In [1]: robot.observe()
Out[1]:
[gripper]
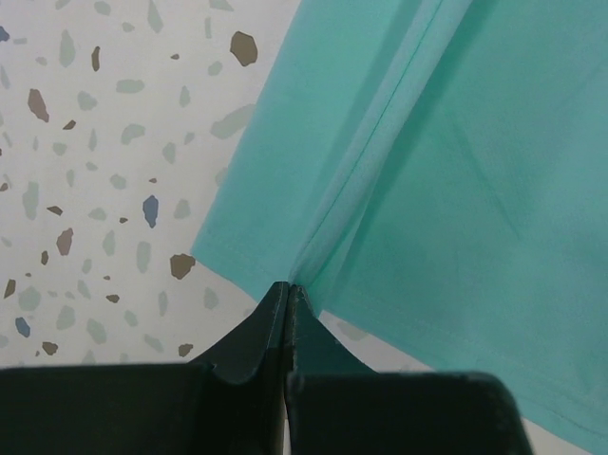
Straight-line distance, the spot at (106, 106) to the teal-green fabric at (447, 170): 20.2 centimetres.
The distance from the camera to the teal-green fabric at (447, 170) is 18.4 centimetres.
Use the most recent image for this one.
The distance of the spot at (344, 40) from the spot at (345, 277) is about 12.3 centimetres.
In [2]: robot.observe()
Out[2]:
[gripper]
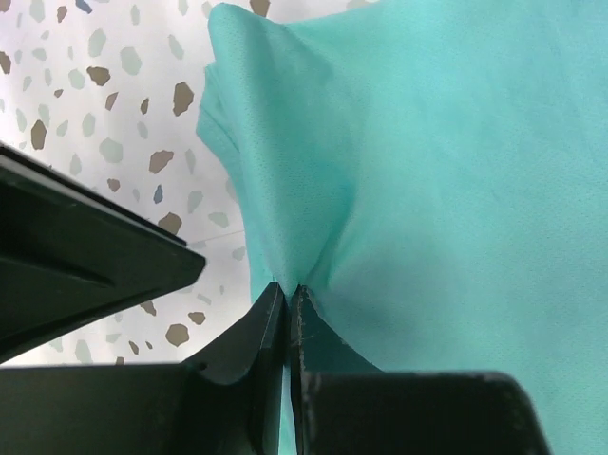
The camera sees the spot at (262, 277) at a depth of 19.6 centimetres.
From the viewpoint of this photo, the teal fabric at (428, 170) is 16.1 centimetres away.
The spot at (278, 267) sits 15.0 centimetres from the camera.
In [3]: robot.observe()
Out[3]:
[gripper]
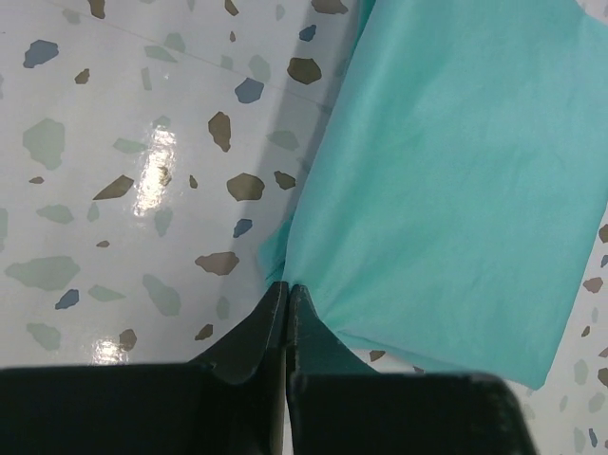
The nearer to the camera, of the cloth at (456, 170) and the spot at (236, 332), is the spot at (236, 332).
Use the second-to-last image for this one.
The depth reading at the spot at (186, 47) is 21.5 centimetres.
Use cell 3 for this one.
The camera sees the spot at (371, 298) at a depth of 20.0 centimetres.
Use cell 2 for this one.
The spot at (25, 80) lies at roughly 26.3 centimetres from the camera.
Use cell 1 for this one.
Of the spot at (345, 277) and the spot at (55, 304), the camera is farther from the spot at (55, 304).
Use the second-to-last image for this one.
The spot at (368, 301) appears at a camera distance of 17.2 centimetres.
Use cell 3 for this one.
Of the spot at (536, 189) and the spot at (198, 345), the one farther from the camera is the spot at (536, 189).
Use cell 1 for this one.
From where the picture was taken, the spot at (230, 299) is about 22.4 centimetres away.
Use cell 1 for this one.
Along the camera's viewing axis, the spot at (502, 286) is 18.5 centimetres out.
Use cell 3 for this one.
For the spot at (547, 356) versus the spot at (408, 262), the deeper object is the spot at (547, 356).
